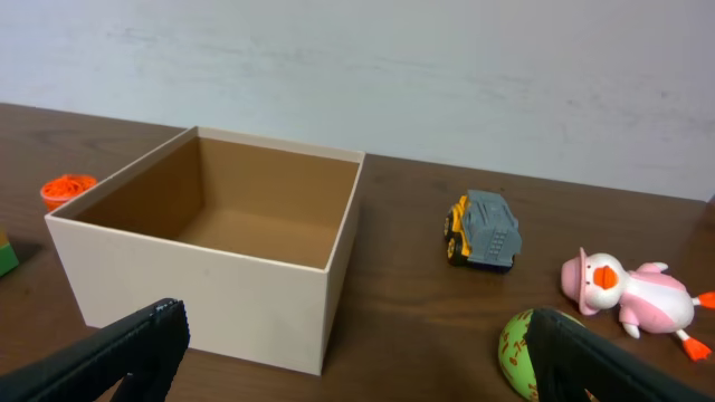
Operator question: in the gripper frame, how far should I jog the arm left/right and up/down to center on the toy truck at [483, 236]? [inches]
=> The in-plane displacement from the gripper axis to the toy truck at [483, 236] amounts to 4.7 inches to the right and 4.0 inches down.
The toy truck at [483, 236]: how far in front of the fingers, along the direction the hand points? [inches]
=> About 8.9 inches along the axis.
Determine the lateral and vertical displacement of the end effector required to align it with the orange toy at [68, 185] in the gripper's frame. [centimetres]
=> Go 31.5 centimetres to the left and 7.9 centimetres down.
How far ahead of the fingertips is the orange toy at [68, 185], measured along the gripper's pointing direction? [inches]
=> Around 11.4 inches forward.
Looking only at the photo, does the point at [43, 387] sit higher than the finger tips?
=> No.
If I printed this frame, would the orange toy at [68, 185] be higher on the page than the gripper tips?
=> Yes.
